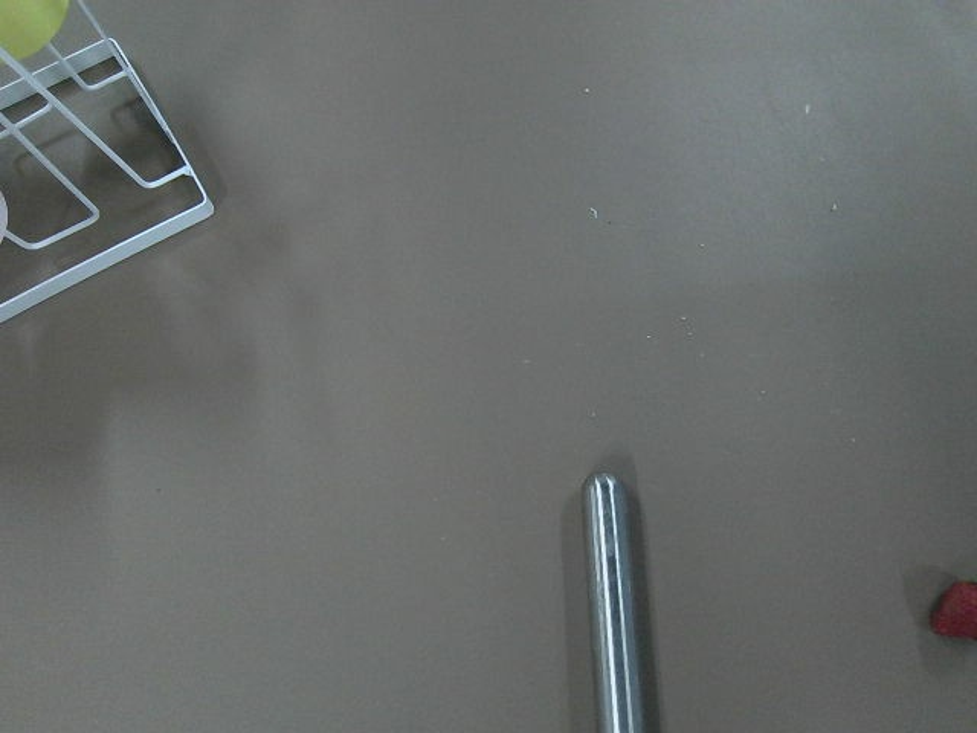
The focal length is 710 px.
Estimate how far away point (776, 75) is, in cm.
46.8
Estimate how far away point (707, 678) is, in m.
0.374
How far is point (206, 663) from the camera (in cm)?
35.8
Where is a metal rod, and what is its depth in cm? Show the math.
Position in the image: (605, 497)
Opposite edges: (591, 605), (633, 602)
Size in the image = sqrt((633 - 591)^2 + (605 - 602)^2) = 42 px
True size: about 2.2 cm
Distance from the camera = focal length * true size / size in the image = 710 * 2.2 / 42 = 37.2 cm
